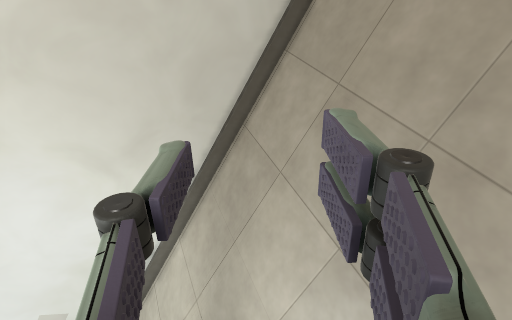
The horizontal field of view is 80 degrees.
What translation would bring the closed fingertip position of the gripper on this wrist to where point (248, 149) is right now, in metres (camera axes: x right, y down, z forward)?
(-0.040, -0.062, 1.505)

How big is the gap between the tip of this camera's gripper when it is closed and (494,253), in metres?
0.846

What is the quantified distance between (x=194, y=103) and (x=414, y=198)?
1.579m

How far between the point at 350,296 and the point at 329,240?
19.2cm

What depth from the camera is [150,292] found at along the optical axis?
7.234 ft

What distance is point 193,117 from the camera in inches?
63.92

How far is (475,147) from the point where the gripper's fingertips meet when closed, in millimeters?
887

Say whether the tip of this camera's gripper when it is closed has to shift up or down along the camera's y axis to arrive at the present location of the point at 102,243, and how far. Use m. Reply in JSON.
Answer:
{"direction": "down", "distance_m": 0.018}

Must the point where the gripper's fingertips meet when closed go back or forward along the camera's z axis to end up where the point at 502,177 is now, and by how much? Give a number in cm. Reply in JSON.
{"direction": "forward", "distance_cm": 61.5}

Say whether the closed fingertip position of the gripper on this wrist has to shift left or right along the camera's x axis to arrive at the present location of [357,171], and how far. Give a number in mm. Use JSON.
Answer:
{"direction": "right", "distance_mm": 32}

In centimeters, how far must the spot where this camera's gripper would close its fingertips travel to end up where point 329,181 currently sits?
3.1

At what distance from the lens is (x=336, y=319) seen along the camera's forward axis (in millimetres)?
1007

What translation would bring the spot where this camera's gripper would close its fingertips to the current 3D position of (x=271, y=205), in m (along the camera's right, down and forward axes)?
(0.070, 0.200, 1.257)

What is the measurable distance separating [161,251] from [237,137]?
3.143 ft

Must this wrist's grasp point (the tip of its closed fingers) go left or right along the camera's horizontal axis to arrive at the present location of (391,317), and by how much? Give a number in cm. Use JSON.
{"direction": "right", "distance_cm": 3.2}

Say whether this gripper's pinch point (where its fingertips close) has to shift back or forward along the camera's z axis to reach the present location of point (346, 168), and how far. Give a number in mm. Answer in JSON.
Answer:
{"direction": "back", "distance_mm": 24}

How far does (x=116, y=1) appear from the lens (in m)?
1.207

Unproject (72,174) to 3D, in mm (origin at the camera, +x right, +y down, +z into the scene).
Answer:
(-918, 72, 1536)

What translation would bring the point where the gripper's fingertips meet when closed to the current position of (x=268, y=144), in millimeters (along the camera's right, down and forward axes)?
(61, -82, 1377)

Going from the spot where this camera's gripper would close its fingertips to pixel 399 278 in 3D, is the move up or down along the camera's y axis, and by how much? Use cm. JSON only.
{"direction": "down", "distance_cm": 2.1}
